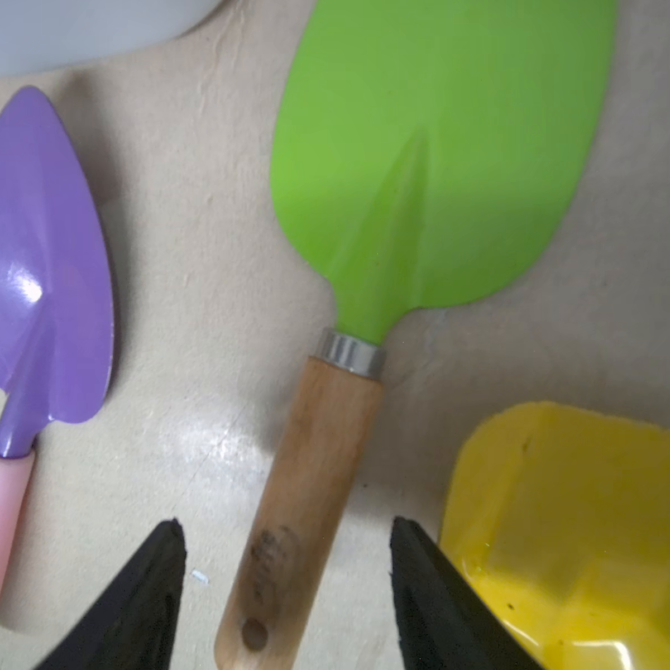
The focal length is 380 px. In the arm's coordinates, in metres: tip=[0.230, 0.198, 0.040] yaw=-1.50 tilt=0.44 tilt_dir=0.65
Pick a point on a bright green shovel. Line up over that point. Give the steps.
Bright green shovel: at (442, 103)
Spot straight below the gripper: (287, 545)
Offset right in the image ≈ 0.035 m
Offset up in the image ≈ 0.103 m
Image right, in the arm's axes = (cos(yaw), sin(yaw)) = (cos(-1.50), sin(-1.50)) = (0.071, -0.997)
Image up, in the arm's axes = (-sin(yaw), cos(yaw)) = (0.997, 0.071)
Move = offset right * image right + offset up * image up = 0.035 * (0.071, -0.997) + 0.103 * (0.997, 0.071) = (0.105, -0.028) m
New position = tip + move = (0.230, 0.198) + (0.105, -0.028) = (0.335, 0.170) m
Distance to move = sqrt(0.105^2 + (-0.028)^2) = 0.109 m
Lined up to begin with (within 0.02 m)? 0.109 >= 0.02, so no
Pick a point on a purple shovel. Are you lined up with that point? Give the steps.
Purple shovel: at (28, 261)
Spot straight below the gripper: (287, 545)
Offset right in the image ≈ -0.095 m
Offset up in the image ≈ 0.069 m
Image right, in the arm's axes = (cos(yaw), sin(yaw)) = (cos(-1.50), sin(-1.50)) = (0.071, -0.997)
Image up, in the arm's axes = (-sin(yaw), cos(yaw)) = (0.997, 0.071)
Move = offset right * image right + offset up * image up = -0.095 * (0.071, -0.997) + 0.069 * (0.997, 0.071) = (0.062, 0.100) m
New position = tip + move = (0.230, 0.198) + (0.062, 0.100) = (0.292, 0.298) m
Distance to move = sqrt(0.062^2 + 0.100^2) = 0.118 m
Lined up (within 0.02 m)? 0.118 >= 0.02, so no
